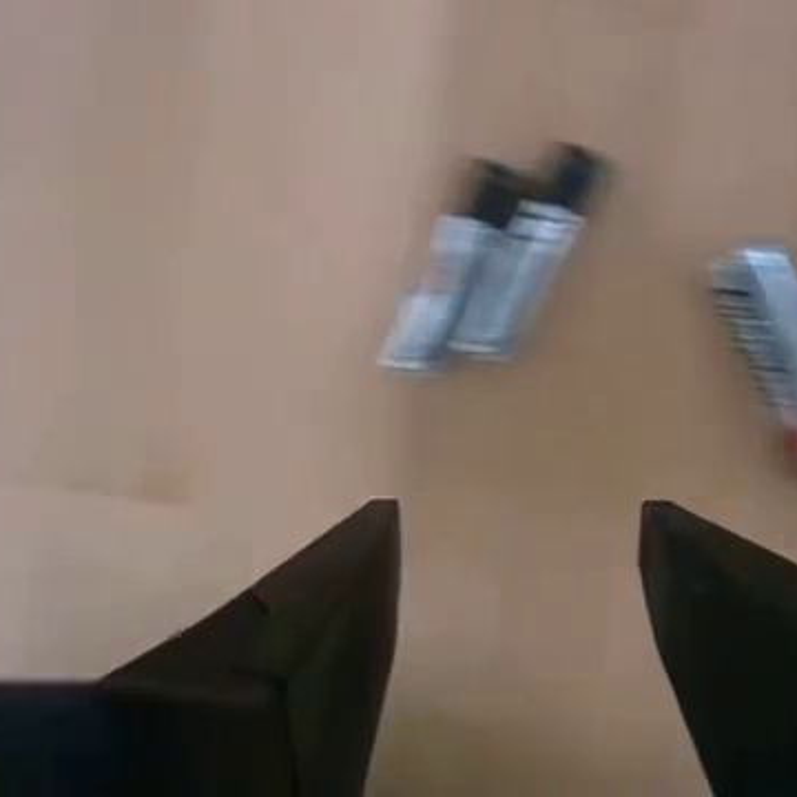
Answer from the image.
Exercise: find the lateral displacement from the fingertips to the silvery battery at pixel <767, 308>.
4.2 centimeters right
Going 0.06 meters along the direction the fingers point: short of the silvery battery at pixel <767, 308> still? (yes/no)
no
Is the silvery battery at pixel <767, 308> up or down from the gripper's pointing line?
up
